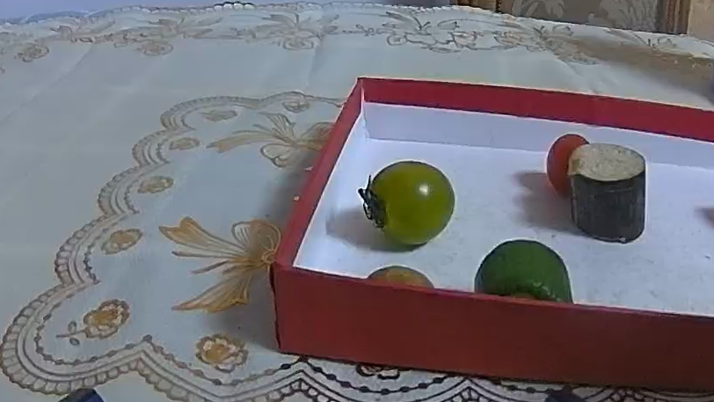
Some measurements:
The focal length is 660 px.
Query: width of the green tomato near column 411, row 201, in centimetres? Just the number.
Result: 3.4
Query: Which of the box near column 608, row 354 and the green tomato near column 411, row 201 is at the front, depth-wise?
Result: box
Query: So how far is the box near column 608, row 354 from the green tomato near column 411, row 201, in centimetres? Just the number.
Result: 9.6
